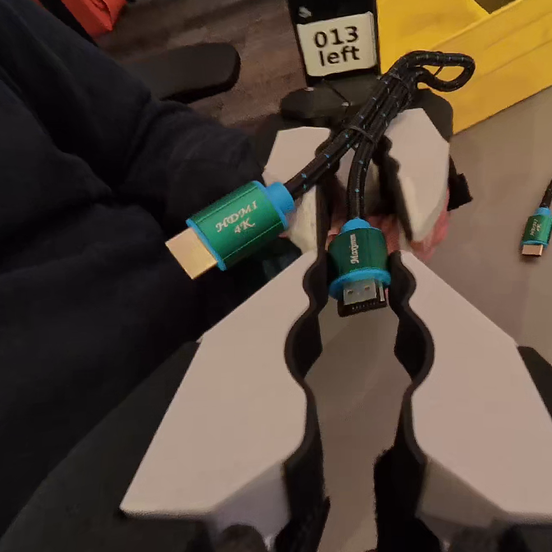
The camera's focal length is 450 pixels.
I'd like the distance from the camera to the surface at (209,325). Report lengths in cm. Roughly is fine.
about 39cm
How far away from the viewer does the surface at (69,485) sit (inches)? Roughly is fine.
about 3in
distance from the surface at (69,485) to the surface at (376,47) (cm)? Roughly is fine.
about 25cm
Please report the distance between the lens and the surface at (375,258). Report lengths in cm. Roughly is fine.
about 13cm
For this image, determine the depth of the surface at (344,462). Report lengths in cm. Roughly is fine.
about 30cm
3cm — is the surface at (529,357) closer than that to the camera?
no
